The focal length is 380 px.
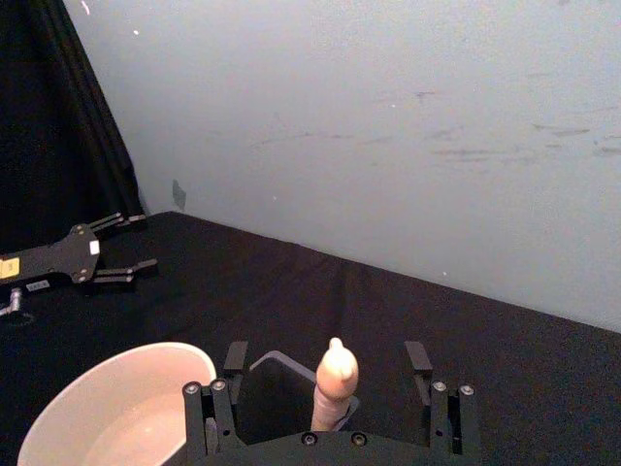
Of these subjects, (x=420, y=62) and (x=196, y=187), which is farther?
(x=196, y=187)

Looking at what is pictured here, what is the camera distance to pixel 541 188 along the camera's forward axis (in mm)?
340

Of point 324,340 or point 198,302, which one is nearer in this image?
point 324,340

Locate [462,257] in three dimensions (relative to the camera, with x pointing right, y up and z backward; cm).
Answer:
(17.2, -2.7, -42.5)

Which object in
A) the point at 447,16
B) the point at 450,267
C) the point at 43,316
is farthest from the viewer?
the point at 43,316

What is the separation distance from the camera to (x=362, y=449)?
0.310 feet

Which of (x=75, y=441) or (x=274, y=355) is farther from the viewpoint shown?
(x=75, y=441)

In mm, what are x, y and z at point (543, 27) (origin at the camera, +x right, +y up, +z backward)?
(181, 158, -291)

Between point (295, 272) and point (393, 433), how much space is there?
0.274m

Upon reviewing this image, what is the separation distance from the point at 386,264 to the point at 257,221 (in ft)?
0.878

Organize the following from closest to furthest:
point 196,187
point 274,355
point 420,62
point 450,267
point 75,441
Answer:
point 274,355 → point 75,441 → point 420,62 → point 450,267 → point 196,187

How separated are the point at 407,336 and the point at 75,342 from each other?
40.3 cm

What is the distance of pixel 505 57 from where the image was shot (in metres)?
0.317

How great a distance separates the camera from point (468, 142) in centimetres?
36.9

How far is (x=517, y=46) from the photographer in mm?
308

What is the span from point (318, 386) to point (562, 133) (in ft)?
0.965

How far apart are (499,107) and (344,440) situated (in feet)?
1.090

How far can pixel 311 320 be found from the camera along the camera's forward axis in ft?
1.409

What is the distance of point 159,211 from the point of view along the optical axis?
3.167ft

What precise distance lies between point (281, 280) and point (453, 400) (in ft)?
1.312

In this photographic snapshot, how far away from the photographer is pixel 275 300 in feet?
1.575

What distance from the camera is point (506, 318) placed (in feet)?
1.232

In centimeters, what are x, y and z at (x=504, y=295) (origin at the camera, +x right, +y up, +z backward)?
(21.1, -6.7, -41.0)
